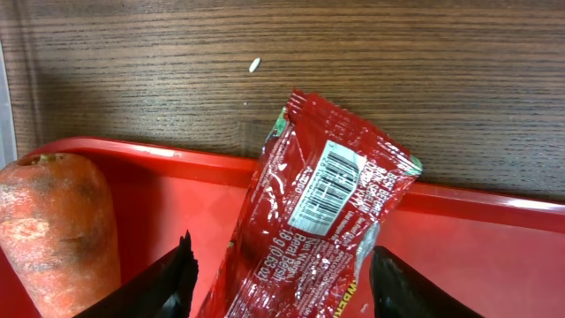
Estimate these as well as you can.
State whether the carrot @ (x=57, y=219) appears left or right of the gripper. Left
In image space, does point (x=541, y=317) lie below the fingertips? Yes
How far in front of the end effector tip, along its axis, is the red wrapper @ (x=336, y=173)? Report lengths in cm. Approximately 2.0 cm
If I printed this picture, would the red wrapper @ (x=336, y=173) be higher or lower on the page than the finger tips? Higher
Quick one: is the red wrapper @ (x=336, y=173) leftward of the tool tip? No
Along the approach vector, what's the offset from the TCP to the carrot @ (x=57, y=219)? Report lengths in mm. Approximately 7 mm
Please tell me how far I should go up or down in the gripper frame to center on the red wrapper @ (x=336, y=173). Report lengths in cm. 2.2 cm up
